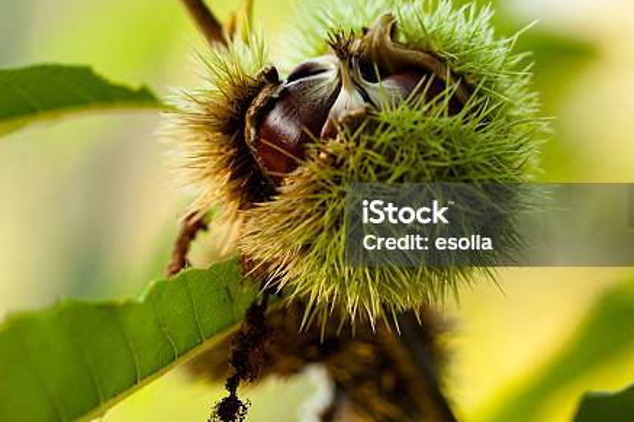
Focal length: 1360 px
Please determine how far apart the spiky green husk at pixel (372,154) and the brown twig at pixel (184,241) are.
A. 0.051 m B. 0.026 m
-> A
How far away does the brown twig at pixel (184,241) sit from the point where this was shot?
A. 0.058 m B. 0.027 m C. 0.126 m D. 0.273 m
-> D
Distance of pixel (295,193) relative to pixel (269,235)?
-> 0.009 m
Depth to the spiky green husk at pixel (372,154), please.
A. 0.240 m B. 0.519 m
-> A
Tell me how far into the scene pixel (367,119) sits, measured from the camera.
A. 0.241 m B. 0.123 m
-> A
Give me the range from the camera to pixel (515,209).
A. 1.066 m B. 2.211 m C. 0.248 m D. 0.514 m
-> C
